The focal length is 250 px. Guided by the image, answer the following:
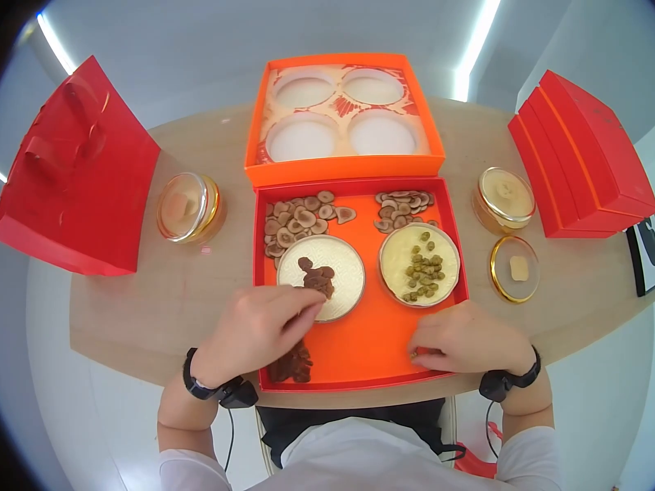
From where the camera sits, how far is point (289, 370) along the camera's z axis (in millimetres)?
324

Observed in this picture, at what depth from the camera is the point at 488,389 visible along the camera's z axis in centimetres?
23.4

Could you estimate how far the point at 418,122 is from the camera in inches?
15.06

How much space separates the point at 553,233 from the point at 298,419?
0.629 meters

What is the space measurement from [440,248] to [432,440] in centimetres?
46.1

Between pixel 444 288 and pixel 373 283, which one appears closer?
pixel 444 288

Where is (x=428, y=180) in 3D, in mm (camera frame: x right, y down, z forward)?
(157, -103, 368)

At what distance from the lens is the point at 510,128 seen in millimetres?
432

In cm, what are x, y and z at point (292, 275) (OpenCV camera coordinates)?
(-4.7, 4.0, 33.5)

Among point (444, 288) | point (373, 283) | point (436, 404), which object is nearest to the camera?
point (444, 288)

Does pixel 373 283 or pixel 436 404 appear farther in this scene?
pixel 436 404

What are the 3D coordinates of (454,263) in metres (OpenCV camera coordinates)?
(0.177, 0.025, 0.323)

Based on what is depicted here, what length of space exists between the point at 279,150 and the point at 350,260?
8.61 inches

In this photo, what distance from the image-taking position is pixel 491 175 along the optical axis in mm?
352

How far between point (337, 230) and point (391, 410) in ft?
1.223

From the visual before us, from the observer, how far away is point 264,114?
1.288ft

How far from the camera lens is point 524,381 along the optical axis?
21.5cm

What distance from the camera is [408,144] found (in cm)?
37.8

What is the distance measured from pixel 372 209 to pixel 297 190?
120 mm

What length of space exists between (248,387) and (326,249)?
21.0cm

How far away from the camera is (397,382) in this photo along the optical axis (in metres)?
0.283

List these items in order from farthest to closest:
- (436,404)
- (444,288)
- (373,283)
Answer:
(436,404) → (373,283) → (444,288)
